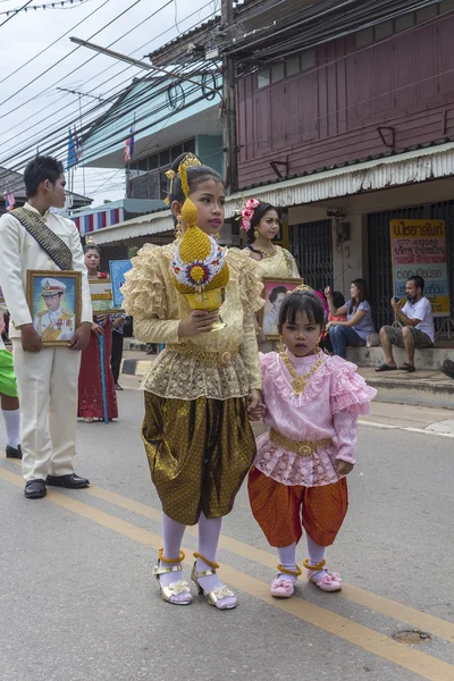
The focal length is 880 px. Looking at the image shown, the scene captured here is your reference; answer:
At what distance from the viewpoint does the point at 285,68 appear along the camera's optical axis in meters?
16.1

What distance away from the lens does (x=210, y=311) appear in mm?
3242

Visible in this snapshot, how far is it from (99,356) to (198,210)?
17.8ft

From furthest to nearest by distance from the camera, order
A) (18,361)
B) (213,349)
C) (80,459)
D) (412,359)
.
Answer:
(412,359) > (80,459) > (18,361) > (213,349)

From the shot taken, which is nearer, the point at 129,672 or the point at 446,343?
the point at 129,672

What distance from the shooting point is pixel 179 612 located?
335 cm

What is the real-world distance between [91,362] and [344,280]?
24.8ft

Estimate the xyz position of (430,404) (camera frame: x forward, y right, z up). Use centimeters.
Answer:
(972, 226, -71)

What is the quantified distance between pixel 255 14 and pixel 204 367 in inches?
503

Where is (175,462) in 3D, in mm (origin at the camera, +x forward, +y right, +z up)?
(3373, -199, -469)

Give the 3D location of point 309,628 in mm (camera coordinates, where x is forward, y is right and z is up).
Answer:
(3164, 297, -1038)

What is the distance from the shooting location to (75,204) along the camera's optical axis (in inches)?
1447

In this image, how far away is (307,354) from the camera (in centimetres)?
353

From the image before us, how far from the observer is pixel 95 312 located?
28.7 ft

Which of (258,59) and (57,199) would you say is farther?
(258,59)

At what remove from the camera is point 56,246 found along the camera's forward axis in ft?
18.1

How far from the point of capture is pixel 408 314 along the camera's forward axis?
11.6 m

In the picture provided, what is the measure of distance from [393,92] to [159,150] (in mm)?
13491

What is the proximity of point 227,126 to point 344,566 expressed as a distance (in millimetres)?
11933

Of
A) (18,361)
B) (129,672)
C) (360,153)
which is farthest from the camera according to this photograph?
(360,153)

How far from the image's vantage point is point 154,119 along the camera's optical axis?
25.0 m

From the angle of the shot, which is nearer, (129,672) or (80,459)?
(129,672)

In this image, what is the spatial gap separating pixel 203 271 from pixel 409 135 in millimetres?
10875
